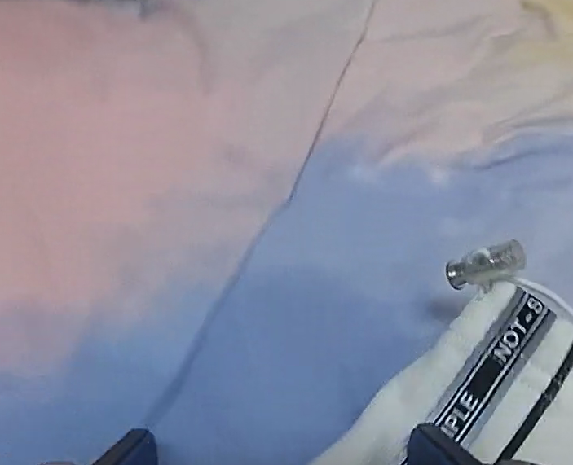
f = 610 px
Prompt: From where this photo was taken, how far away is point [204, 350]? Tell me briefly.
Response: Point [204, 350] is at a depth of 17.9 cm.

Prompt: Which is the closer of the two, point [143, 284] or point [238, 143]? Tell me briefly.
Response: From the camera's viewpoint, the closer of point [143, 284] and point [238, 143] is point [143, 284].

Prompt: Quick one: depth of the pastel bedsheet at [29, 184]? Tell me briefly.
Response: From where the picture was taken, the pastel bedsheet at [29, 184] is about 22.0 cm away.

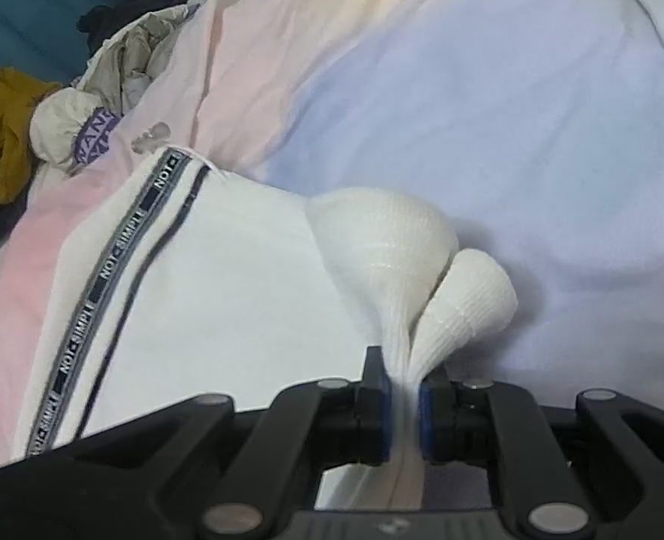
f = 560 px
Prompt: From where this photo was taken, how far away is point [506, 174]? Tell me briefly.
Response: Point [506, 174] is at a depth of 18.4 cm.

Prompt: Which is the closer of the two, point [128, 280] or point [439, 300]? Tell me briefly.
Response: From the camera's viewpoint, the closer of point [128, 280] and point [439, 300] is point [439, 300].

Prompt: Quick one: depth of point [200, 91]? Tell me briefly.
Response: From where the picture was taken, point [200, 91] is about 35.0 cm away.

